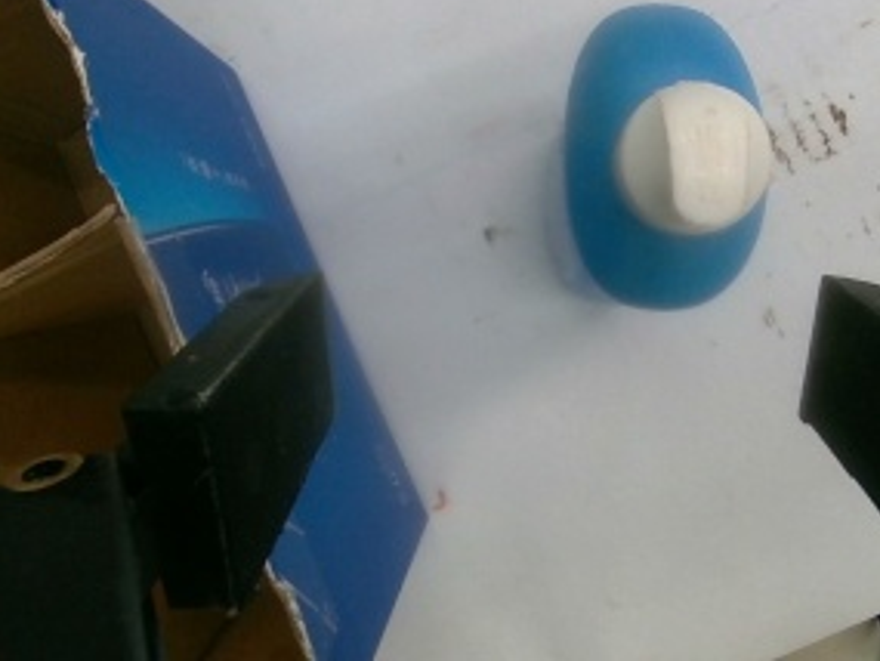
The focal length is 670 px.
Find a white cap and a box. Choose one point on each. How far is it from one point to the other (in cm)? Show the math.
White cap: pixel (693, 159), depth ≈ 13.5 cm
Box: pixel (69, 199), depth ≈ 32.0 cm
Offset across the image ≈ 24.7 cm
Depth offset = 32.0 - 13.5 = 18.5 cm
Distance = √(offset across the image² + depth offset²) = √(24.7² + 18.5²) = 30.9 cm
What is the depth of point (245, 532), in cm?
7.8
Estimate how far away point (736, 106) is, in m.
0.140
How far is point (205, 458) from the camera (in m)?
0.069
